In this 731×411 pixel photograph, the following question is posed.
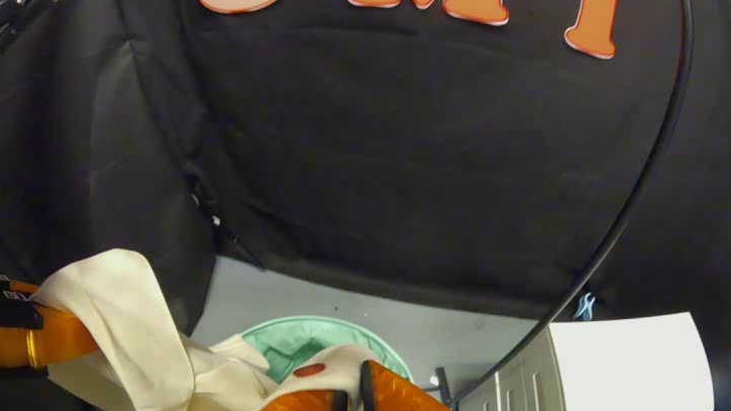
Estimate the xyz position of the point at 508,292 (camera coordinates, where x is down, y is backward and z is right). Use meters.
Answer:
(0.377, -1.131, 0.562)

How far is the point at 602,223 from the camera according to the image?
0.863 m

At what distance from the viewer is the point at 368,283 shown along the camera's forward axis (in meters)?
1.209

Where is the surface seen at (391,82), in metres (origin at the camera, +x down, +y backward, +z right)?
(-0.336, -0.724, 0.064)

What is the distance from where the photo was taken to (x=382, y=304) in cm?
120.8

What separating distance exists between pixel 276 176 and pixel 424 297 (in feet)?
2.468

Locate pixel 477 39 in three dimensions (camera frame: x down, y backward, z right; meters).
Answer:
(-0.430, -0.616, 0.258)

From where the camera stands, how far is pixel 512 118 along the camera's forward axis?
722 mm

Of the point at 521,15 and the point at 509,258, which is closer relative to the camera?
the point at 521,15

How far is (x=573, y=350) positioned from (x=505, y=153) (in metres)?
0.570

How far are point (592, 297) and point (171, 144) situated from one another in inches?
70.39

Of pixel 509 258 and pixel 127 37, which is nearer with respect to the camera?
pixel 127 37

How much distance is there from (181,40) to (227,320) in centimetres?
111.2

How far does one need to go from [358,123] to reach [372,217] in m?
0.347

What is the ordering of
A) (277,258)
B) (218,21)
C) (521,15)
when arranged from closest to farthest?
1. (521,15)
2. (218,21)
3. (277,258)

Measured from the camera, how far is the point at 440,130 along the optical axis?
2.565ft

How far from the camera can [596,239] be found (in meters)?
0.906

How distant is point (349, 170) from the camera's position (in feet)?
2.989

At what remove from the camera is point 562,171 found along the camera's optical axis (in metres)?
0.780

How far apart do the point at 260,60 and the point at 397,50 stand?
35.1 cm

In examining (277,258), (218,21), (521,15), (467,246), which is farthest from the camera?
(277,258)

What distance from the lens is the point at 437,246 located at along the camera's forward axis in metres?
1.037
